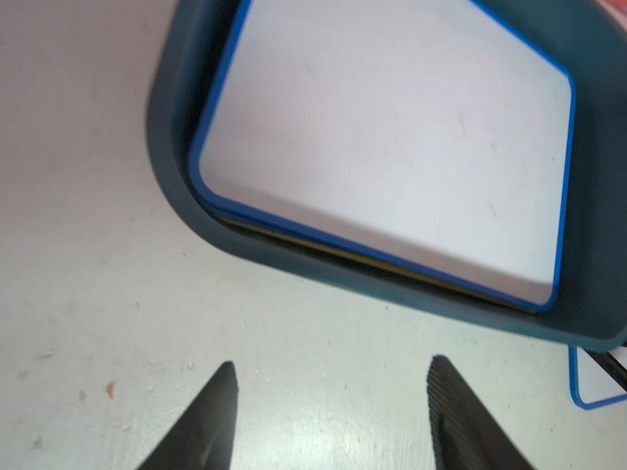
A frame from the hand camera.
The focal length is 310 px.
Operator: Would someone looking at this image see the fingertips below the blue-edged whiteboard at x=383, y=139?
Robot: yes
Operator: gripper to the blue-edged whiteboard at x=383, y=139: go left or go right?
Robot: right
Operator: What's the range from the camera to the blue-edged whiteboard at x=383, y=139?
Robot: approx. 8 inches
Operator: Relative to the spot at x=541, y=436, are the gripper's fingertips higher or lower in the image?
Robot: higher
